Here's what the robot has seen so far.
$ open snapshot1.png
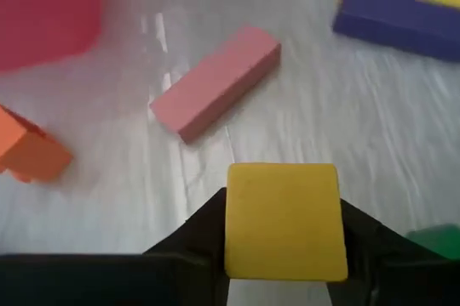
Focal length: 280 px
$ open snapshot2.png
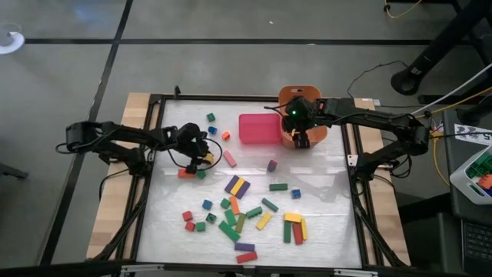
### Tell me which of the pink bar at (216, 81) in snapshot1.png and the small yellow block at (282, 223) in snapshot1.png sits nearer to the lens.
the small yellow block

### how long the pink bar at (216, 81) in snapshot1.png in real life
~7.5 cm

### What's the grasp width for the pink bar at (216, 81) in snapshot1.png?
~3.0 cm

